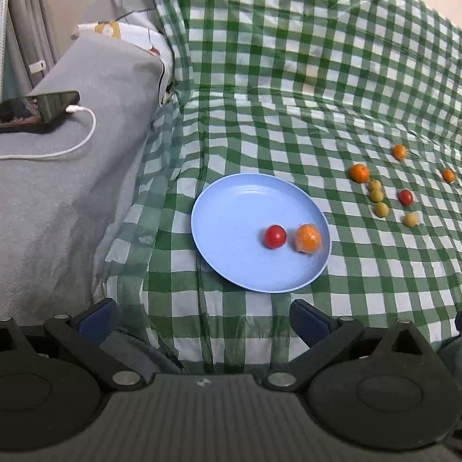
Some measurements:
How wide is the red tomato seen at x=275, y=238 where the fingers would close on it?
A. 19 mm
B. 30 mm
B. 30 mm
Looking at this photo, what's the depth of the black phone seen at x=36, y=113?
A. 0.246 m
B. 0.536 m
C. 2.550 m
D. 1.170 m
A. 0.246 m
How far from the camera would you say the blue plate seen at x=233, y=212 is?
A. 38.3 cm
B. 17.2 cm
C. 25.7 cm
A. 38.3 cm
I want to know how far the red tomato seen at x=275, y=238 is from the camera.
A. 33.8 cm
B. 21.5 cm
A. 33.8 cm
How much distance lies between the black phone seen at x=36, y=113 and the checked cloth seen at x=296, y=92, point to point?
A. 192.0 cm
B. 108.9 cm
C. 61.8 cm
C. 61.8 cm
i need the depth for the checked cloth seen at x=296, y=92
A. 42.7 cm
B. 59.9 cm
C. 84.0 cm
B. 59.9 cm
